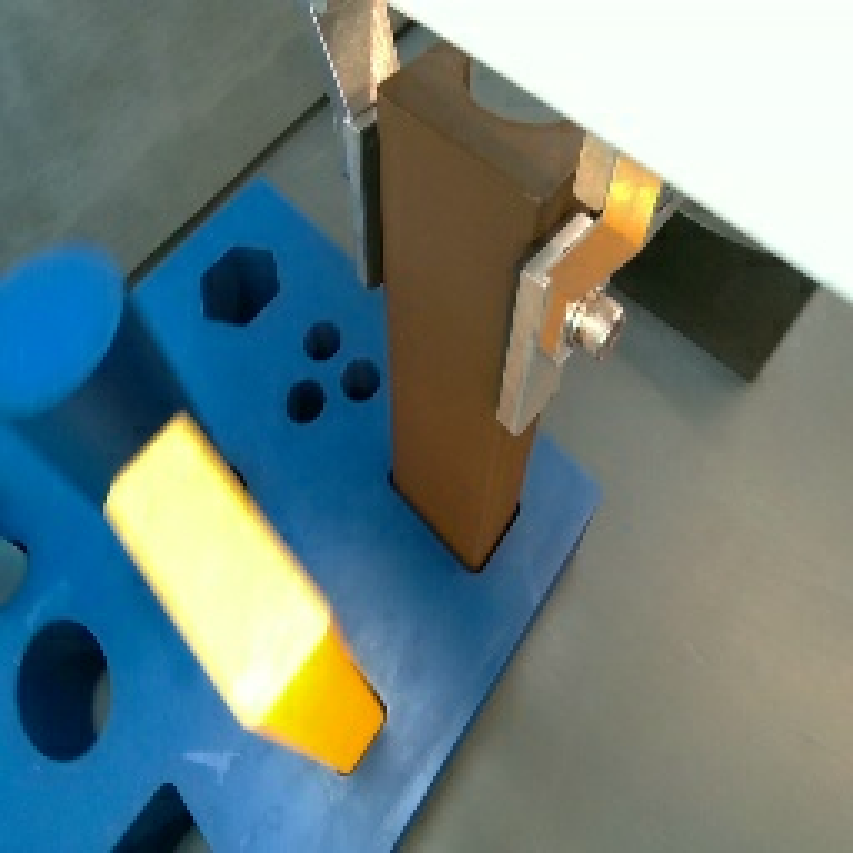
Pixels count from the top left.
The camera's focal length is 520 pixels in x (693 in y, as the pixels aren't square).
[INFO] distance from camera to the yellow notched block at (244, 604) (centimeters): 10.3
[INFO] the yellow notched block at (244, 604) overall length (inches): 4.1
